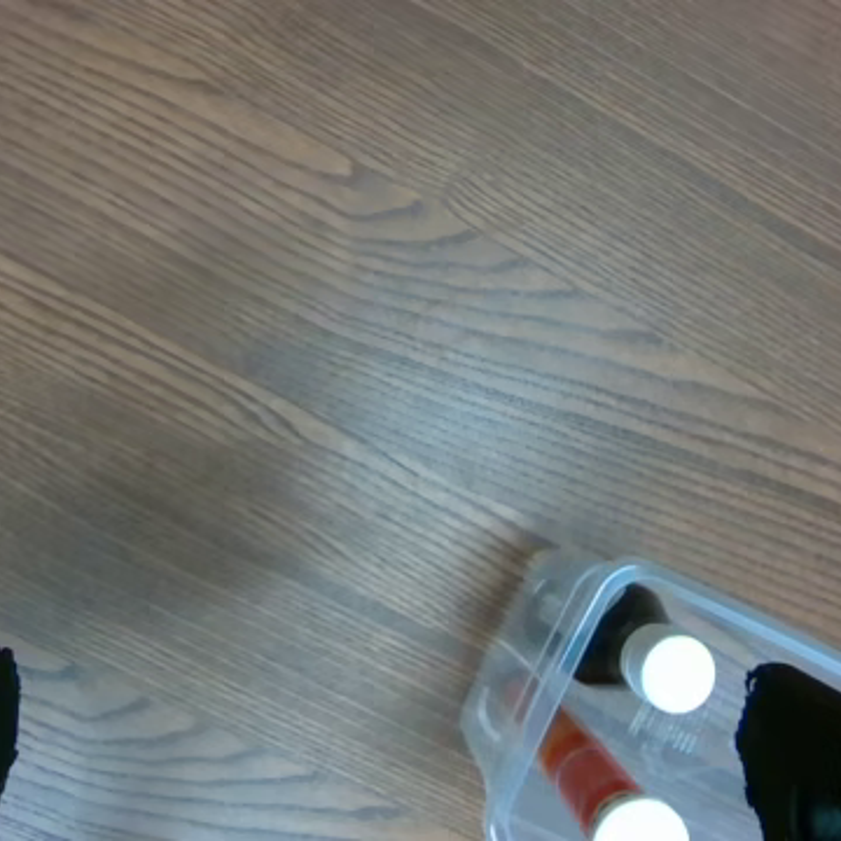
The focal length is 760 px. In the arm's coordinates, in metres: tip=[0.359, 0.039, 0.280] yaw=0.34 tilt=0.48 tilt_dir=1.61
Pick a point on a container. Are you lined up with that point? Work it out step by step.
Container: at (671, 748)
Going straight down, the gripper lands at: (286, 489)
Error right in the picture ≈ 0.209 m
Error up in the picture ≈ -0.142 m
Picture right, in the arm's axes = (cos(yaw), sin(yaw)) = (cos(0.34), sin(0.34)) = (0.943, 0.333)
Picture up, in the arm's axes = (-sin(yaw), cos(yaw)) = (-0.333, 0.943)
Move = error right * picture right + error up * picture up = 0.209 * (0.943, 0.333) + (-0.142) * (-0.333, 0.943) = (0.244, -0.064) m
Target = tip + move = (0.359, 0.039) + (0.244, -0.064) = (0.603, -0.025) m
Distance to move = sqrt(0.244^2 + (-0.064)^2) = 0.252 m
Lined up (within 0.02 m)? 0.252 >= 0.02, so no
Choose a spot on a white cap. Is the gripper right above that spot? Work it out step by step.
White cap: at (666, 657)
Going straight down, the gripper lands at: (286, 489)
Error right in the picture ≈ 0.139 m
Error up in the picture ≈ -0.054 m
Picture right, in the arm's axes = (cos(yaw), sin(yaw)) = (cos(0.34), sin(0.34)) = (0.943, 0.333)
Picture up, in the arm's axes = (-sin(yaw), cos(yaw)) = (-0.333, 0.943)
Move = error right * picture right + error up * picture up = 0.139 * (0.943, 0.333) + (-0.054) * (-0.333, 0.943) = (0.149, -0.005) m
Target = tip + move = (0.359, 0.039) + (0.149, -0.005) = (0.508, 0.034) m
Distance to move = sqrt(0.149^2 + (-0.005)^2) = 0.149 m
Lined up (within 0.02 m)? 0.149 >= 0.02, so no
